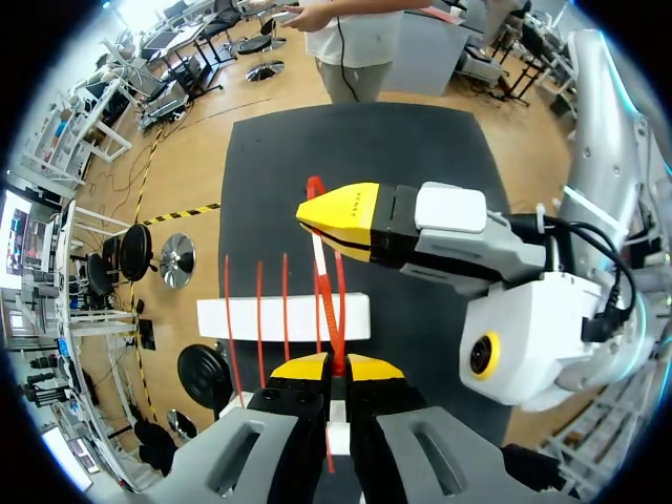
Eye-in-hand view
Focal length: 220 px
Query: How far into the scene is the white block at (272, 318), counting from the camera?
Result: 304 mm
Query: Less than 200 mm from the camera: is that where pixel (428, 327) is? Yes or no?
Result: no
Query: Which is the far one, pixel (504, 361) or pixel (487, 95)?
Result: pixel (487, 95)
Query: Judging by depth only, is pixel (244, 181) nearer to the viewer than pixel (368, 192)? Yes or no?
Result: no
Query: Guess how far pixel (426, 323) is from the lens.
Result: 402 mm
Query: Tell me the distance between the white block at (272, 318) and pixel (428, 327).
Result: 293 mm
